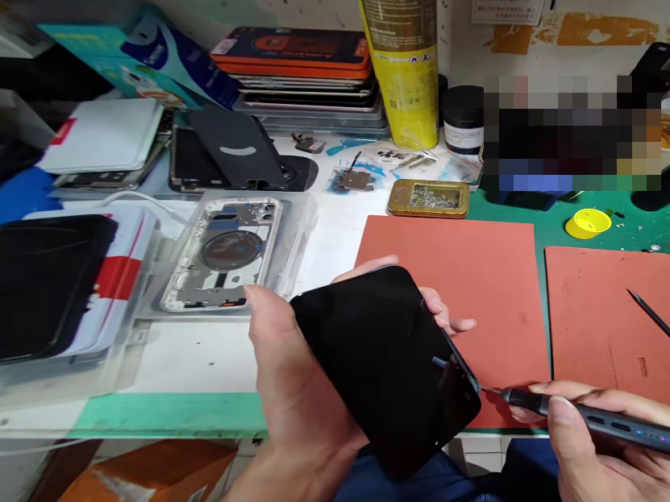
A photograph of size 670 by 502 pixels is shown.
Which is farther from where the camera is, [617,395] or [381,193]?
[381,193]

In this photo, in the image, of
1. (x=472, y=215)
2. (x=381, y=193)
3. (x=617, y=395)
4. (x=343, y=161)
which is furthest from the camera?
(x=343, y=161)

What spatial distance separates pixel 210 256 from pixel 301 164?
0.181 meters

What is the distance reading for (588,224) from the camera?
0.193 m

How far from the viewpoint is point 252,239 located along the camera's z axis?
0.305m

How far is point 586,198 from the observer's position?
0.229 meters

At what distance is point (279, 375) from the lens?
0.143 metres

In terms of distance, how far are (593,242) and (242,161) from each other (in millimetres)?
392

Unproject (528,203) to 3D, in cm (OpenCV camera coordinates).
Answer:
(21.5, -8.0, 24.8)

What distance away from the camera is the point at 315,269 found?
0.955ft

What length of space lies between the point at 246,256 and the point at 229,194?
0.355 feet

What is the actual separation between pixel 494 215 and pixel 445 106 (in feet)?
0.572

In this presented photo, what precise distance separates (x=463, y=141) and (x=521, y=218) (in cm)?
14.8

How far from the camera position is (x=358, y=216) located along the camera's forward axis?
315mm

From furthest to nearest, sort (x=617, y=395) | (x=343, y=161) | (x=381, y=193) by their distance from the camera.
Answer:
(x=343, y=161)
(x=381, y=193)
(x=617, y=395)

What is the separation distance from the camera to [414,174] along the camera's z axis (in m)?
0.323

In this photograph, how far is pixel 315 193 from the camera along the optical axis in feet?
1.158

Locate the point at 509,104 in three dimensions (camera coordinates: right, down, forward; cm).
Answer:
(18.1, -22.1, 24.8)

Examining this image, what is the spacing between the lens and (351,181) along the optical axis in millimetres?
340

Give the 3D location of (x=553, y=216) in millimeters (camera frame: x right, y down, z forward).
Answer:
(238, -58, 230)

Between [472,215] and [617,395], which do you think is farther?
[472,215]

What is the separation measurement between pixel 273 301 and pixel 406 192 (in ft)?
0.703
